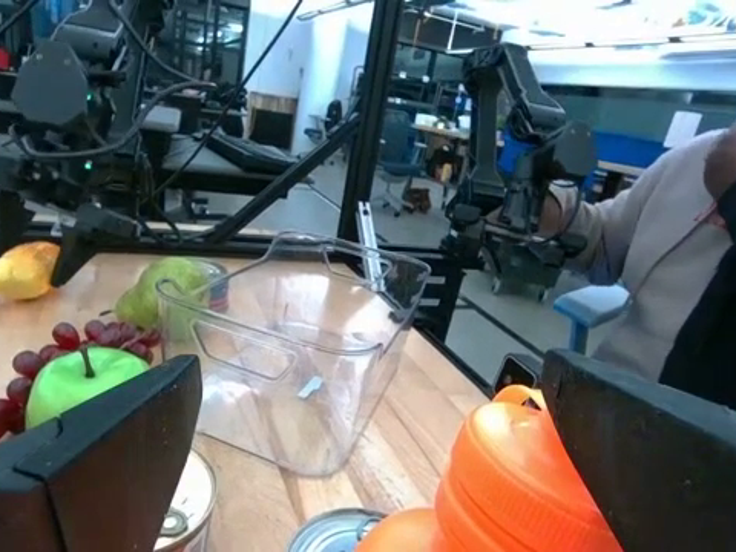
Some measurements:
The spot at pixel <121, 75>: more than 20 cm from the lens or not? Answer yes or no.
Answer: yes
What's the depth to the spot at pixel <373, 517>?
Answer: 27.2 cm
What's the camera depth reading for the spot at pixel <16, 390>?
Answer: 30.6 cm
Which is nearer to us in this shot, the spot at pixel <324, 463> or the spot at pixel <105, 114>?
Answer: the spot at pixel <324, 463>
